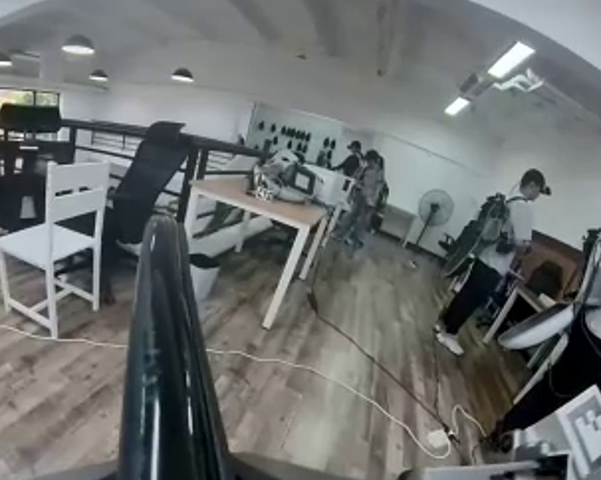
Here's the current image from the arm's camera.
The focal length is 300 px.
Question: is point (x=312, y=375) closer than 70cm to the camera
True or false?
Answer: false

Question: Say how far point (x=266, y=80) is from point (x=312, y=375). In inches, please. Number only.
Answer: 252

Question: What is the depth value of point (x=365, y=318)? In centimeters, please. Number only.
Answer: 270

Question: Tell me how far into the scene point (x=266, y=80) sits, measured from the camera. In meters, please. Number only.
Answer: 6.46

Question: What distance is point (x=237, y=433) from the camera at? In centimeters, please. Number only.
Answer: 107

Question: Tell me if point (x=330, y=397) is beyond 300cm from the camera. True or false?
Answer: false

